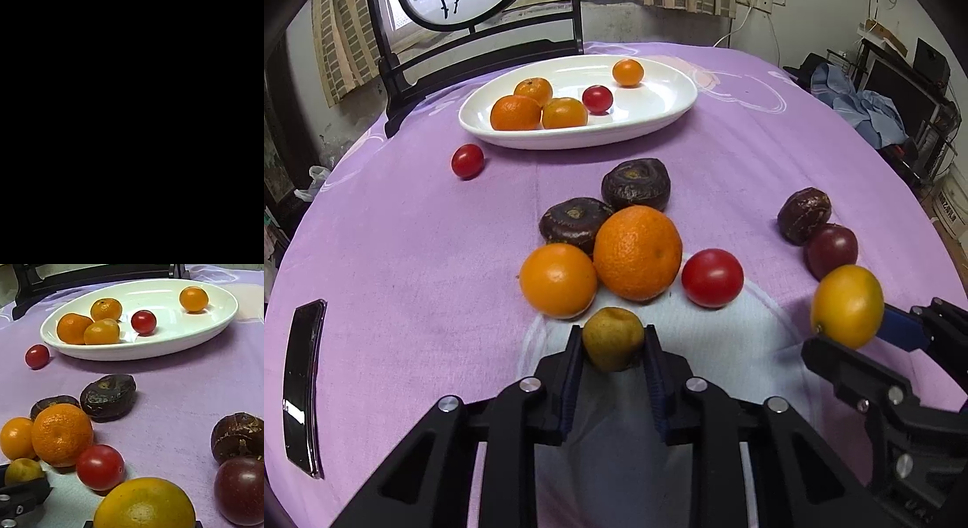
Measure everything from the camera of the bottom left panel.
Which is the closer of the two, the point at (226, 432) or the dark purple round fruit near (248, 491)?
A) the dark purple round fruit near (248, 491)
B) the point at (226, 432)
A)
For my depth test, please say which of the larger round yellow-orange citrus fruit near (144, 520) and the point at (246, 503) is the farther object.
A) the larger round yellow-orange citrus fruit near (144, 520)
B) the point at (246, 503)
B)
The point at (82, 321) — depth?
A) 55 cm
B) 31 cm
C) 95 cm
B)
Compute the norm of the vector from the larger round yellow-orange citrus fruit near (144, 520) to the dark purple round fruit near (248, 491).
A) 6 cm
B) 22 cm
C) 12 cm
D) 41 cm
A)
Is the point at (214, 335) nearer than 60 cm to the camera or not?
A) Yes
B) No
A)
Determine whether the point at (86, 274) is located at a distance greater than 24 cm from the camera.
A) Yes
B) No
A)
